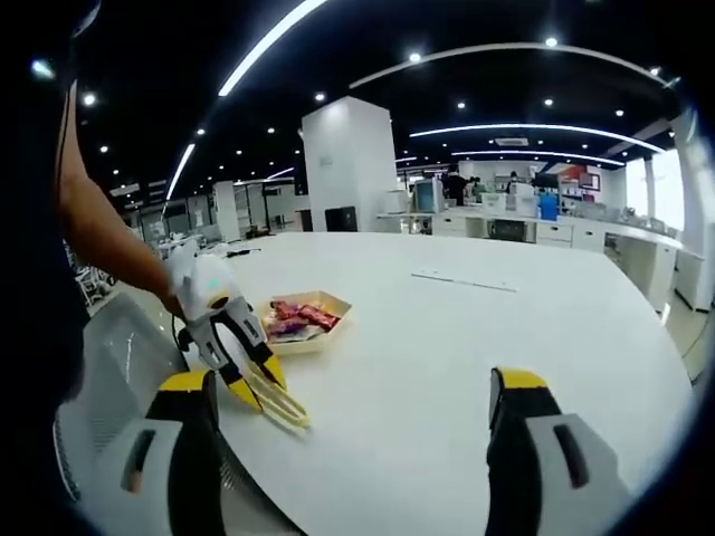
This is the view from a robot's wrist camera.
<question>Between the spot at [391, 136] and the shallow tan cardboard container at [305, 324], how far is it?
A. 3.95 m B. 2.11 m</question>
<answer>A</answer>
<question>Between the spot at [268, 174] and the spot at [372, 122], how far is it?
A. 3.23 m B. 0.67 m C. 1.48 m D. 7.08 m</question>
<answer>A</answer>
<question>Between the spot at [478, 348] and the spot at [311, 74], how far is it?
A. 2.17 m B. 3.36 m</question>
<answer>B</answer>
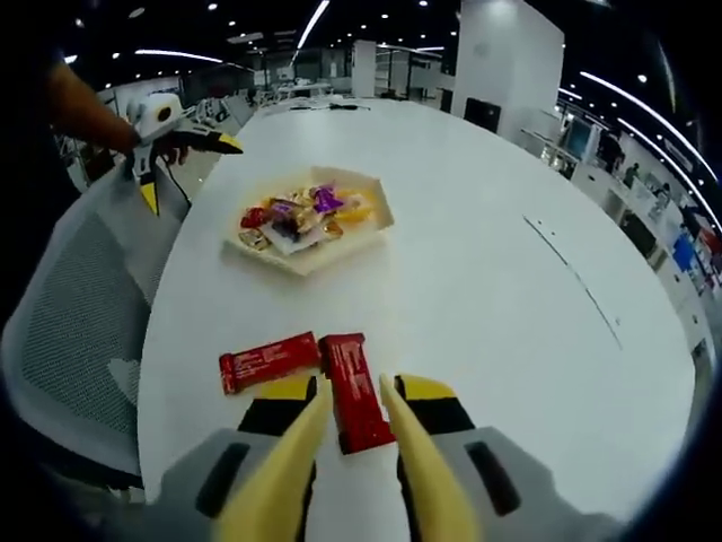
<question>Between the large white oval bench at [475, 260] and the spot at [289, 247], how far is it?
A. 0.22 m B. 0.31 m C. 0.15 m D. 0.10 m</question>
<answer>A</answer>
<question>Between the spot at [355, 192] and the spot at [284, 294], how far is it?
A. 0.08 m B. 0.05 m C. 0.17 m D. 0.11 m</question>
<answer>C</answer>
<question>Between the spot at [399, 146] and the spot at [226, 374], how far is it?
A. 0.61 m B. 2.51 m C. 1.24 m</question>
<answer>A</answer>
